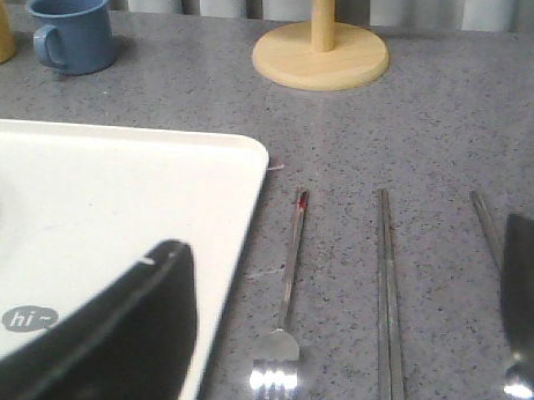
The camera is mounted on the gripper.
Question: Sorting the fork located at (x=273, y=377) and the utensil handle located at (x=302, y=194) by pixel row counted from the top, largest first, which ends up first in the list: the fork located at (x=273, y=377) or the utensil handle located at (x=302, y=194)?
Answer: The fork

Question: After rotating the image 180 degrees, would the fork located at (x=273, y=377) be shown lower than the utensil handle located at (x=302, y=194)?
Answer: No

